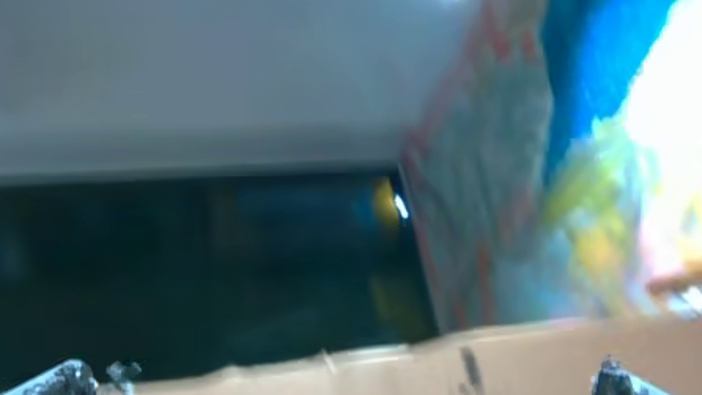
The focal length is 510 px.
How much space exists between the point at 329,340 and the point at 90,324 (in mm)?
933

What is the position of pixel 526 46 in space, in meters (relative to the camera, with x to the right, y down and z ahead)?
(0.584, -0.502, 1.711)

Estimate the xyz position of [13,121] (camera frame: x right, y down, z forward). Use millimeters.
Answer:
(-1225, -274, 1842)

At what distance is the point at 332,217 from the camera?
2.40 meters

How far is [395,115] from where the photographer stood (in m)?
2.28

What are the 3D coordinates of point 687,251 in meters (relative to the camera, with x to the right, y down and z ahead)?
(0.796, 0.127, 1.201)

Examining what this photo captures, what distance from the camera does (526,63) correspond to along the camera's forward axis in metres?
1.72

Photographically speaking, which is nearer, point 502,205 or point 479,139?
point 502,205

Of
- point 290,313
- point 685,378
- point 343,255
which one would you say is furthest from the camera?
point 343,255

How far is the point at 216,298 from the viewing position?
2.09 m

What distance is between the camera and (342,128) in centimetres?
227.2

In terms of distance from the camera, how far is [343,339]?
2.15 meters

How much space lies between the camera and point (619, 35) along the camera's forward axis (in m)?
1.30

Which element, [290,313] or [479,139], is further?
[290,313]

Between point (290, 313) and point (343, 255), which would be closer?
point (290, 313)

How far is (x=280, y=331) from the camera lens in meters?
2.09

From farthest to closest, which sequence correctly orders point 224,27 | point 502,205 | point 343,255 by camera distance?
point 343,255, point 502,205, point 224,27

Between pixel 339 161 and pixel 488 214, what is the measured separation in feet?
2.73

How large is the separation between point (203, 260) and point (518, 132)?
1.35 m

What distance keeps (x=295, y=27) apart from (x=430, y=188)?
1.02 m

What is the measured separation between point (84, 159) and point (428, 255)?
5.160 ft

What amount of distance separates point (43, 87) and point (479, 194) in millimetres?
1622

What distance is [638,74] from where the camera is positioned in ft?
4.24
